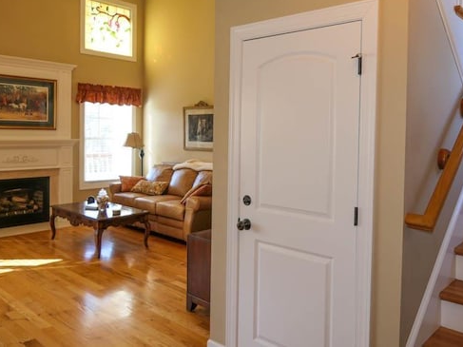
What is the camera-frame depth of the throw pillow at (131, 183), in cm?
657.4
